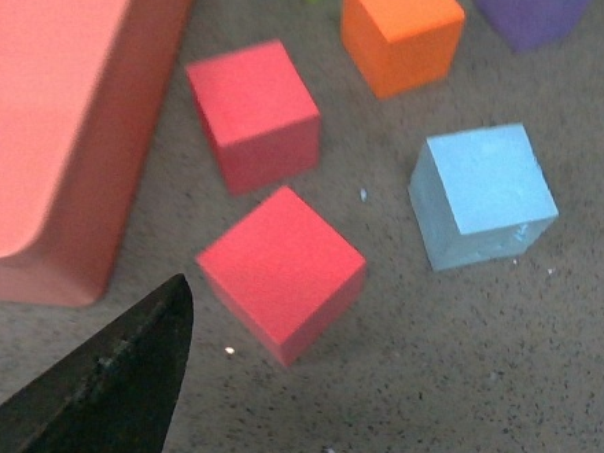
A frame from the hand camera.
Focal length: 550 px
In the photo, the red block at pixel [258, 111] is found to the left of the gripper.
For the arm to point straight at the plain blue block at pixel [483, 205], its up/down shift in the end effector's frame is 8.1 centimeters down.
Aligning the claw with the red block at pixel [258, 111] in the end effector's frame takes 6.9 centimeters to the left and 4.3 centimeters down.
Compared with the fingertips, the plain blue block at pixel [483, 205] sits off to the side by 5.3 centimeters to the right.
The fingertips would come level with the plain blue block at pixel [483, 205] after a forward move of 17.1 centimeters.
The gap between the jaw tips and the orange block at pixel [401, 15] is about 28.5 centimeters.
